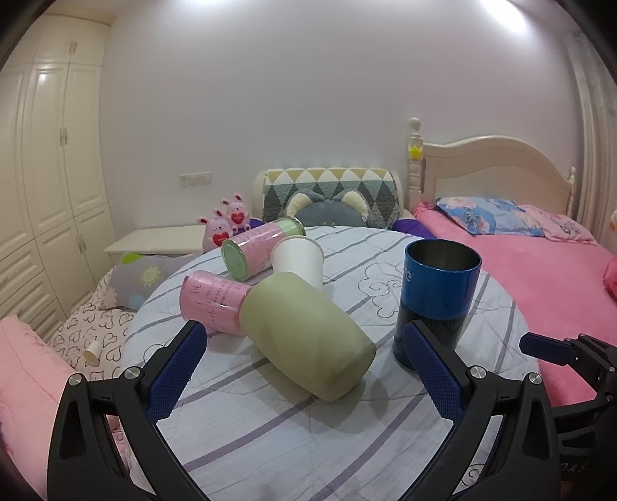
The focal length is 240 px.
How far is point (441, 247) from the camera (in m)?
0.19
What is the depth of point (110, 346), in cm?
68.7
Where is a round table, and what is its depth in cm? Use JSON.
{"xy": [269, 435], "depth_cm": 13.6}
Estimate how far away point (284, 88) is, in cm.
104.8
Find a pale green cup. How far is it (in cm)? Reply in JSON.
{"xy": [308, 335], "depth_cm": 16.2}
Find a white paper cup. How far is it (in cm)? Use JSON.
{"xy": [299, 262], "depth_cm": 27.5}
